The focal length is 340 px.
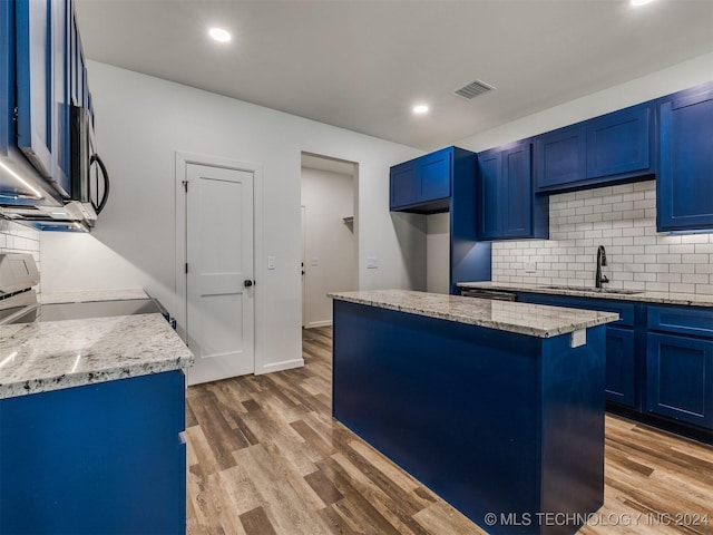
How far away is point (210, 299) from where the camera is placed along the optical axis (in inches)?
132

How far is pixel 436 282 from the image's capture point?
504 centimetres

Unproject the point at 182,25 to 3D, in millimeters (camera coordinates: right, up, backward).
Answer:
(-1206, 1676, -2377)

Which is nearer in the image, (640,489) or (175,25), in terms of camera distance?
(640,489)

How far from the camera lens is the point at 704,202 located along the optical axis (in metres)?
2.41

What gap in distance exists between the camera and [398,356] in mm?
2016

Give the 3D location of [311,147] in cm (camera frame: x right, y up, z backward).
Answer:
(-52, 138, -396)

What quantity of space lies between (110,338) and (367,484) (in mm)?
1464

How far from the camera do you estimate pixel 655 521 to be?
5.24 feet

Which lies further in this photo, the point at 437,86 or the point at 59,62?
the point at 437,86

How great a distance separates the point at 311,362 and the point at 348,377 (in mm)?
1710

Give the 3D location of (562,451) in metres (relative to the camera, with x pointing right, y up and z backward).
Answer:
(0.86, -0.78, -1.45)

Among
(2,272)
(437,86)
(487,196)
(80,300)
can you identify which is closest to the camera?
(2,272)

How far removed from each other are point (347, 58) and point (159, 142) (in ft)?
5.94

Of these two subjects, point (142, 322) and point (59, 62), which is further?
point (142, 322)

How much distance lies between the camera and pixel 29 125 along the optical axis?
69cm

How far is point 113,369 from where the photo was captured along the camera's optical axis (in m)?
0.85

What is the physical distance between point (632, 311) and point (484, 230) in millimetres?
1703

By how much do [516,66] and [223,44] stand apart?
236cm

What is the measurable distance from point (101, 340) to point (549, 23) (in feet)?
10.2

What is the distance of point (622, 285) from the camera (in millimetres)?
3127

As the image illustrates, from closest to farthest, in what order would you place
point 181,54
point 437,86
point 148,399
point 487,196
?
1. point 148,399
2. point 181,54
3. point 437,86
4. point 487,196

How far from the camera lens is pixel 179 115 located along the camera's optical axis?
10.5 feet
